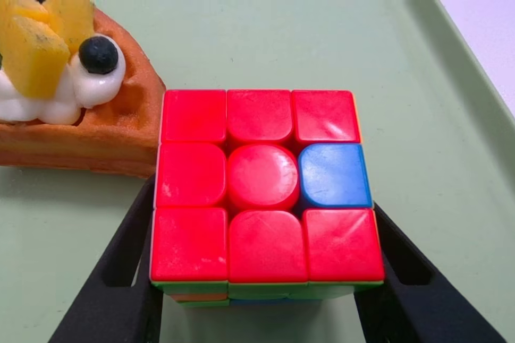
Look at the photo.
Width of the cube greater than 3 cm?
No.
Which sits closer to the camera, the cube or the green tray, in this frame?
cube
